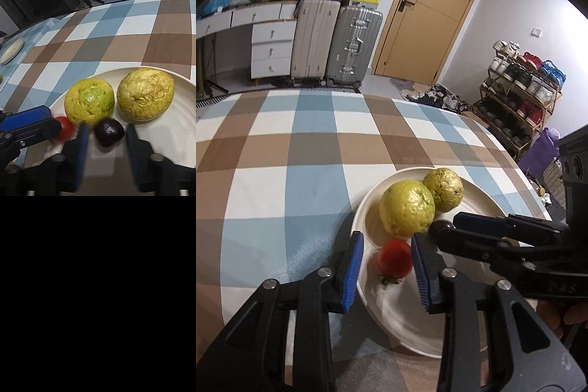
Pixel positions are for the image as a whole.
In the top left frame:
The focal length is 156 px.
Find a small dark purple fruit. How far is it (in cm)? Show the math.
Position in the image: (109, 132)
Opposite edges: (97, 140), (120, 123)
Size in the image = √((120 − 97)² + (140 − 123)²) = 29 px
True size ≈ 2.5 cm
Distance = focal length × true size ÷ size in the image = 156 × 2.5 ÷ 29 = 13.4 cm
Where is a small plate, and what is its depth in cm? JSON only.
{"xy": [11, 47], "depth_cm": 79.7}
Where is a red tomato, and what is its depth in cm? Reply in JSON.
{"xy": [65, 129], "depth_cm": 15.4}
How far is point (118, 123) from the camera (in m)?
0.133
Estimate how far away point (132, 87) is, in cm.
12.5
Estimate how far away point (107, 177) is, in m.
0.132
